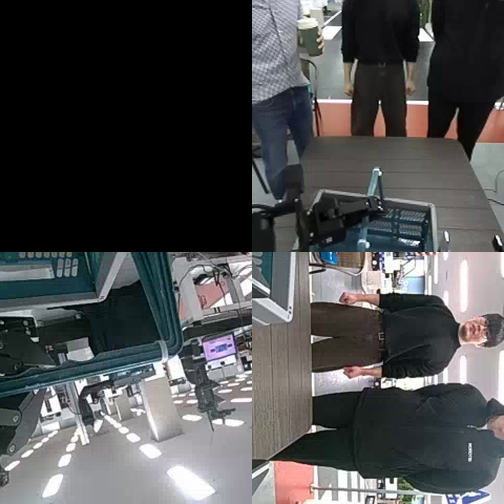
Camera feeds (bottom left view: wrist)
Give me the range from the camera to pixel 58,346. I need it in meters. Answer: 2.69 m.
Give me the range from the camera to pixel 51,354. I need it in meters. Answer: 2.73 m.
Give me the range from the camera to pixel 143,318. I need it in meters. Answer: 2.19 m.
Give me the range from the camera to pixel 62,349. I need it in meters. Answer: 2.76 m.
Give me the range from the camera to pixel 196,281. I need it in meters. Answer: 2.14 m.
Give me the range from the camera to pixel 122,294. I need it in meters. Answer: 2.15 m.
